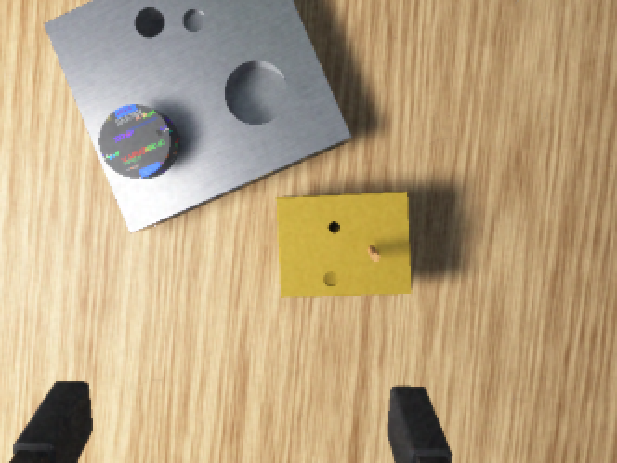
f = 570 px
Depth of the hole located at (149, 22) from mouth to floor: 2.7 cm
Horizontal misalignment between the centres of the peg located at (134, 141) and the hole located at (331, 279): 15.1 cm
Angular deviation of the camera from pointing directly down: 5°
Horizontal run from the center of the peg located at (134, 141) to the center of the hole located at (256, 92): 8.1 cm
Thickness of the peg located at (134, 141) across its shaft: 4.7 cm
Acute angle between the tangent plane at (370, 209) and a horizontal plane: 0°
